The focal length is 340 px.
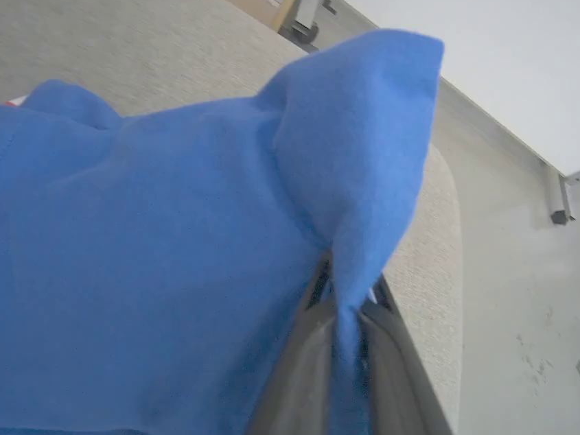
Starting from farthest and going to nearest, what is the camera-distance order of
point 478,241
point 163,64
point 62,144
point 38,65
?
1. point 478,241
2. point 163,64
3. point 38,65
4. point 62,144

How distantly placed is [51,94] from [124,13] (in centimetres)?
11.2

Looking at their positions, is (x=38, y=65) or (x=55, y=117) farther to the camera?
(x=38, y=65)

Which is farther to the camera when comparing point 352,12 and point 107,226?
point 352,12

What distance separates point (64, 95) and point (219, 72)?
0.122 m

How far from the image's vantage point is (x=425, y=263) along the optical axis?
0.319 metres

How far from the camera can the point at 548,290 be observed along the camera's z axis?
100.0cm

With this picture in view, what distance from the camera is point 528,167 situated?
1.270 m

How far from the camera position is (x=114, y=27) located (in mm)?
255

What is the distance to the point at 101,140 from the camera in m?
0.176

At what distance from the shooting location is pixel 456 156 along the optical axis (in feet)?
3.577

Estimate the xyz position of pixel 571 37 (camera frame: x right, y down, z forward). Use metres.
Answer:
(0.751, -0.487, 0.808)

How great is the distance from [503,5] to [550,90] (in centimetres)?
34.2

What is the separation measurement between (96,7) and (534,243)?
4.260 ft

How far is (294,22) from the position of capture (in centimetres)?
82.3

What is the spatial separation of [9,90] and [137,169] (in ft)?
0.429

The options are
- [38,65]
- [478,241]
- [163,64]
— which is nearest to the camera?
[38,65]

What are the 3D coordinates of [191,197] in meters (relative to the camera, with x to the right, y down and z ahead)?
(-0.036, -0.007, 0.131)

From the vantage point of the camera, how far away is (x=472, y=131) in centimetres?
117.7

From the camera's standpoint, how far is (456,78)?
3.319 feet

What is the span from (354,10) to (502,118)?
0.619 meters

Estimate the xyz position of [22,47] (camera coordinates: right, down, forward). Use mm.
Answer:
(-160, -102, 220)

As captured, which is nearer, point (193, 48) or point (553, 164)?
point (193, 48)
